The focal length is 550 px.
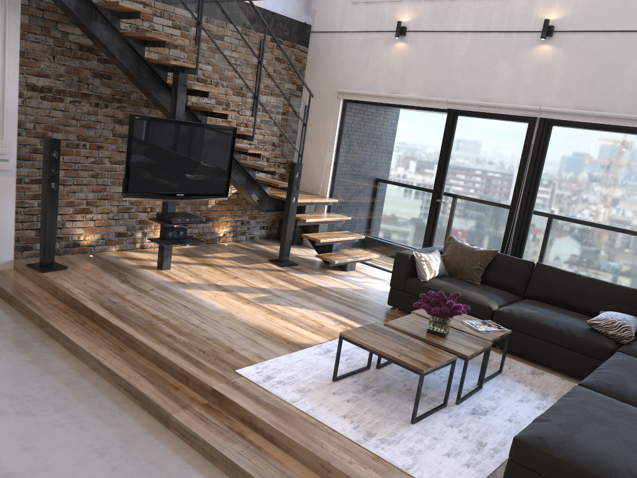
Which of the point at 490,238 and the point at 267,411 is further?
the point at 490,238

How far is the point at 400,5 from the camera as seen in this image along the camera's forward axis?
652 cm

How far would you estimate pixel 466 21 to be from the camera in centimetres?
600

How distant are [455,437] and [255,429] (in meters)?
1.16

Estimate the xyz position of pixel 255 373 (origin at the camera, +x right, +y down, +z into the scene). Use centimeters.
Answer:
(-42, 83, 363)

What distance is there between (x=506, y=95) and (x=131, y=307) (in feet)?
13.9

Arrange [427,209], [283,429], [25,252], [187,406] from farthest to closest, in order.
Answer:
[427,209]
[25,252]
[187,406]
[283,429]

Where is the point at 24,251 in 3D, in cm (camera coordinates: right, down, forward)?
(-284, 4, 534)

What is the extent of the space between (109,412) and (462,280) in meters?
3.50

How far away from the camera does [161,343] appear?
154 inches

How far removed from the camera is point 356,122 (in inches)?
281

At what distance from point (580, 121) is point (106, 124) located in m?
4.70

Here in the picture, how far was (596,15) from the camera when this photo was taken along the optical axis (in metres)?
5.16

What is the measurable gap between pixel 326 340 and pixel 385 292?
1.76 metres

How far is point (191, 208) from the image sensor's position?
669 centimetres

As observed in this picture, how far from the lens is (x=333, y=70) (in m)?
7.23

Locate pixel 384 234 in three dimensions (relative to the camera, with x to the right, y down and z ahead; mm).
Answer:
(836, -166, 6960)

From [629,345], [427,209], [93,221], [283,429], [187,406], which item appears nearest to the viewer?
[283,429]

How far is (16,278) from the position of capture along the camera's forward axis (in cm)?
506

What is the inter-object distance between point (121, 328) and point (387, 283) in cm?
324

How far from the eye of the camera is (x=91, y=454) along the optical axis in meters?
2.91

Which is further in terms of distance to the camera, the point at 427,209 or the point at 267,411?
the point at 427,209

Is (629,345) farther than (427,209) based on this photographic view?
No
